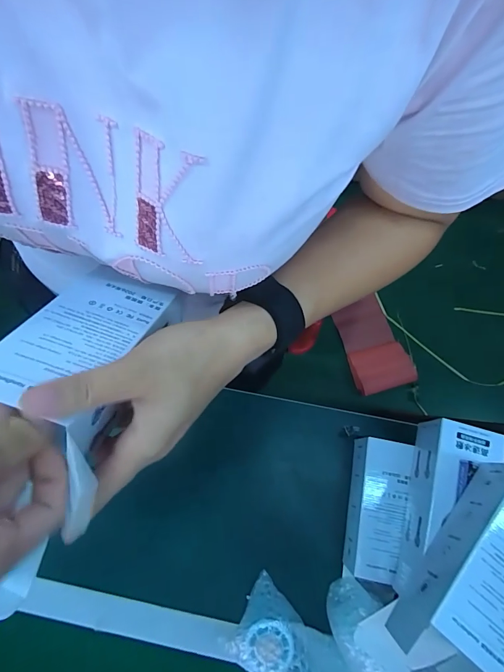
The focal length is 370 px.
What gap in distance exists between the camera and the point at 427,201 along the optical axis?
0.243 metres

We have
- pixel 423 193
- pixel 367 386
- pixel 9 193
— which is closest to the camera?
pixel 9 193

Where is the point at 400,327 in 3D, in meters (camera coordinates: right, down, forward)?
(0.538, -0.032, 1.335)

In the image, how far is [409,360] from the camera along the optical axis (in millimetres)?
1298

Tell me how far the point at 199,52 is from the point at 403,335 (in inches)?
52.22

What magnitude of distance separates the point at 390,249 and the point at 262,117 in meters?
0.190

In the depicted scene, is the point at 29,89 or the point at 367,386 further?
the point at 367,386

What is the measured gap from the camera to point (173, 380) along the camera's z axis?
0.687 ft

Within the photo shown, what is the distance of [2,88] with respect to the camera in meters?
0.146

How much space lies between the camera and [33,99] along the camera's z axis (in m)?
0.151

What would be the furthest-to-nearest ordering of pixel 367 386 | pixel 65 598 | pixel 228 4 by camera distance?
1. pixel 367 386
2. pixel 65 598
3. pixel 228 4

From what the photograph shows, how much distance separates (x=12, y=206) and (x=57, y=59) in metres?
0.070

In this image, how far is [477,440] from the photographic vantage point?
0.412 m

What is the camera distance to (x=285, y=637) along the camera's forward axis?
1.381 feet

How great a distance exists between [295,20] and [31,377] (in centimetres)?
20.6

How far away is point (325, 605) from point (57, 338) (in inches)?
18.41

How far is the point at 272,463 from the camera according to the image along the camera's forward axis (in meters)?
0.558

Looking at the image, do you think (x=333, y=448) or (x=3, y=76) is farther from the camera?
(x=333, y=448)

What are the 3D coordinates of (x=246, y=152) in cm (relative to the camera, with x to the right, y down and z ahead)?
(-0.2, -7.4, 14.8)

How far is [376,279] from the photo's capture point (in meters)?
0.295

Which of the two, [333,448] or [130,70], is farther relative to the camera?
[333,448]

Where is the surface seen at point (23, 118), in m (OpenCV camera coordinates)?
(-0.095, -0.090, 0.153)

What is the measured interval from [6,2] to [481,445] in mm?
501
